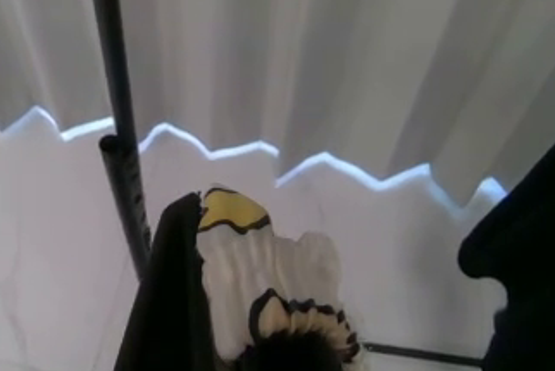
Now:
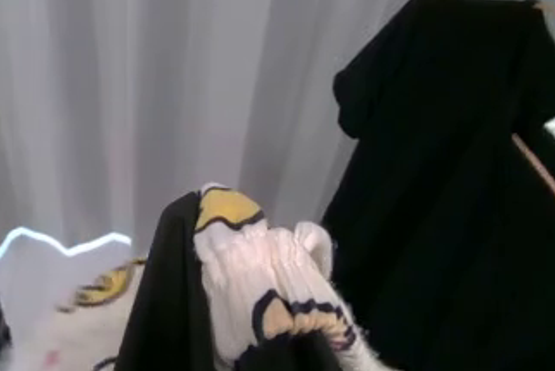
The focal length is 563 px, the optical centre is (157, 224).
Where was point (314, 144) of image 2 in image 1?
[523, 62]
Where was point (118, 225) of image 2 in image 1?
[267, 133]
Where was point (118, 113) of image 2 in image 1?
[287, 7]
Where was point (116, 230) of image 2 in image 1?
[264, 139]
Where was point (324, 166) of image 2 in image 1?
[526, 90]
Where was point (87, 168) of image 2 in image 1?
[243, 68]
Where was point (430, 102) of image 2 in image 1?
out of view
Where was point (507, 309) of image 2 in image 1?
out of view
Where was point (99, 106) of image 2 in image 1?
out of view
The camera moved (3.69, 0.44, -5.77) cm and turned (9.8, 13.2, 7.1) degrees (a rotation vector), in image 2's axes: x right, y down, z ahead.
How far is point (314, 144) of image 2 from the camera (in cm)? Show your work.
Match in image 1: (523, 62)
Lens distortion: small
Corrected for the turn = (523, 62) rotated by (-9.8, -13.2, -7.1) degrees = (338, 144)
Parallax in x = 338 - 314 = 24 px
Pixels from centre = 338 - 157 = 181 px
Depth = (focal length * move right - pixels from centre * move ahead) / parallax = (563 * 3.69 - 181 * (-5.77)) / 24 = (2077.47 - (-1044.37)) / 24 = 3121.84 / 24 = 130.1 cm
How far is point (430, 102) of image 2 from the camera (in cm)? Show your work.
Match in image 1: out of view, so can't triangulate
Depth ≈ 58.5 cm
